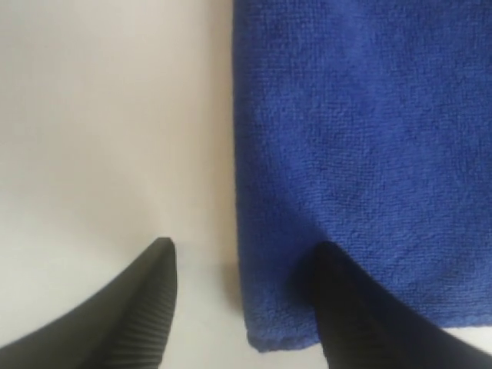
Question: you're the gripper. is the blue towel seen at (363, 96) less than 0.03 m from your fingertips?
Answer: Nope.

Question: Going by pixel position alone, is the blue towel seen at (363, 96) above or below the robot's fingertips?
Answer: Above.

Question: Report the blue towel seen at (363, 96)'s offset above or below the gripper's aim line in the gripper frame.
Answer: 0.053 m up.

